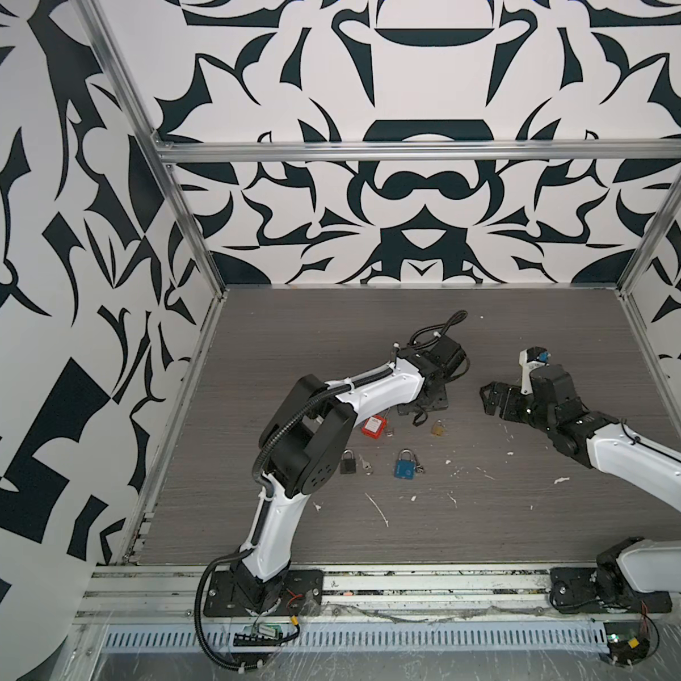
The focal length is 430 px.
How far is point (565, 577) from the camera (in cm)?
76.7
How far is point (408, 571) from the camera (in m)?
0.785
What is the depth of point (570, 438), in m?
0.652
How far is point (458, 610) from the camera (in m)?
0.746
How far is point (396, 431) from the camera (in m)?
0.960
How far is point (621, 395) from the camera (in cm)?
102.1
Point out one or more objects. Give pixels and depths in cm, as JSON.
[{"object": "blue padlock", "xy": [405, 466], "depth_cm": 90.5}, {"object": "white slotted cable duct", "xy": [580, 635], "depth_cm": 72.1}]
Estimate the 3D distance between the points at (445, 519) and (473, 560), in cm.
8.7
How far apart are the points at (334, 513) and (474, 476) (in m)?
0.294
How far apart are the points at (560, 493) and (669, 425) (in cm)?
32.3
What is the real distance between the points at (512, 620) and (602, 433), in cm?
37.7
